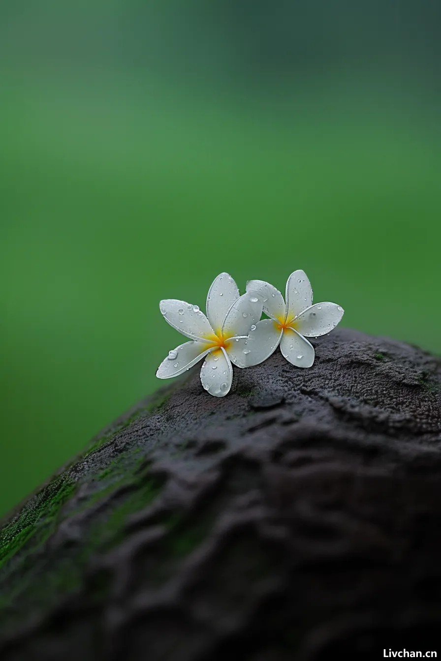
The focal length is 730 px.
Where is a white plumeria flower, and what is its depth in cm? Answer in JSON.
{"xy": [211, 334], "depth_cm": 37.8}
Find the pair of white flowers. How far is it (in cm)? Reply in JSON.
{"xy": [246, 328], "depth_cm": 37.0}
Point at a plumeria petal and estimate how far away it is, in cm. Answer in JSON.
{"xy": [221, 299], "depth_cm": 37.8}
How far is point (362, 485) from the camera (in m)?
0.300
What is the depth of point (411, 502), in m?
0.298
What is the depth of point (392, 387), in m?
0.371
